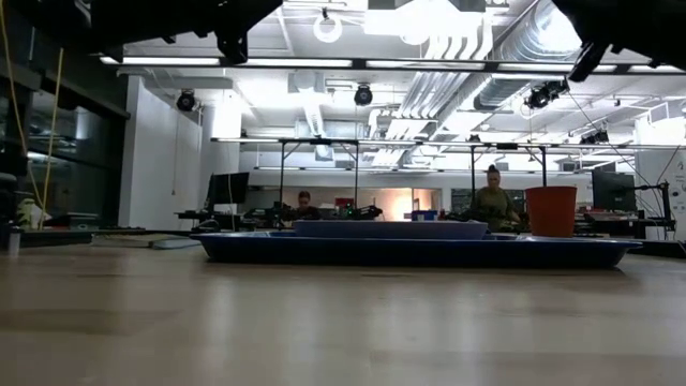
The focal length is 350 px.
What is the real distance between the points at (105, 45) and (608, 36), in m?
0.59
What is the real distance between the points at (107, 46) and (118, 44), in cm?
2.1
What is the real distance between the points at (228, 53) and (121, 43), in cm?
12.4
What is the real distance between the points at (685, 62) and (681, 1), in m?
0.06
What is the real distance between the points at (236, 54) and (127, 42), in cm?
12.8
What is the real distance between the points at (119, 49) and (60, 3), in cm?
6.7
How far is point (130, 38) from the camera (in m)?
0.42
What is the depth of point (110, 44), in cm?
41.6
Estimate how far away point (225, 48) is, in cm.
47.8
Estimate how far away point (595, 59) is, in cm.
44.8
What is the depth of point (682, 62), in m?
0.38
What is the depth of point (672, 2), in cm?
36.7
